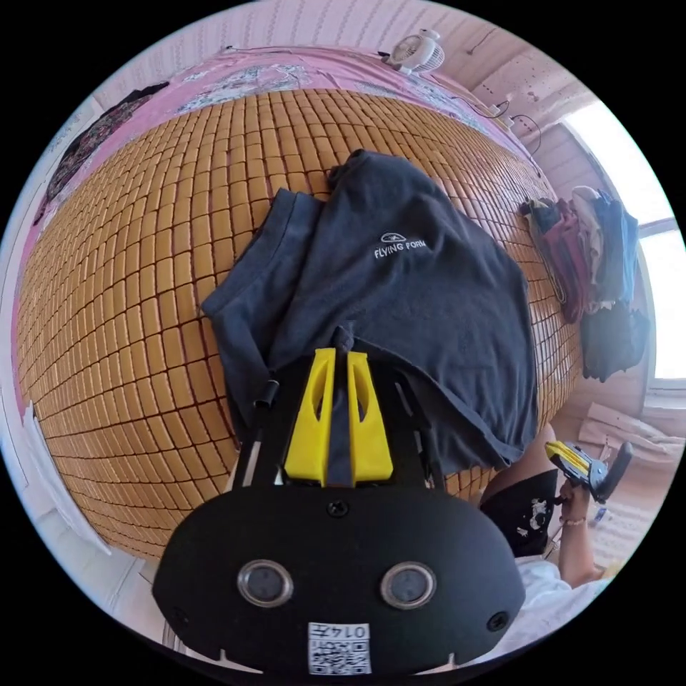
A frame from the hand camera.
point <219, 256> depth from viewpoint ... 8 inches.
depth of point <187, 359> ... 7 inches.
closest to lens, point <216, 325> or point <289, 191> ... Point <216, 325>.
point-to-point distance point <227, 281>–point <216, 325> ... 2 inches.
